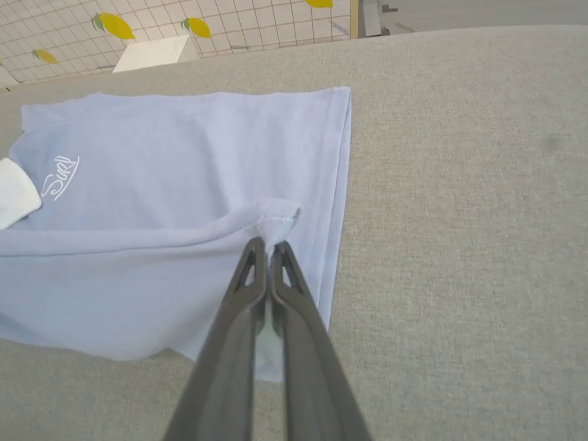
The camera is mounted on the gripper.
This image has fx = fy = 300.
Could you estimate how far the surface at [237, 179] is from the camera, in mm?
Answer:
279 millimeters
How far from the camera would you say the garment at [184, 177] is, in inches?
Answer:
11.4 inches
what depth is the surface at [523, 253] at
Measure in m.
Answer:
0.223 meters
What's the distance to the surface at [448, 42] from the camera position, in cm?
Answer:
34.7 centimeters
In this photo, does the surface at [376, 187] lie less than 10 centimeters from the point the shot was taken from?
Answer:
No
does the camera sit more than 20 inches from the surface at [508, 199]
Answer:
No
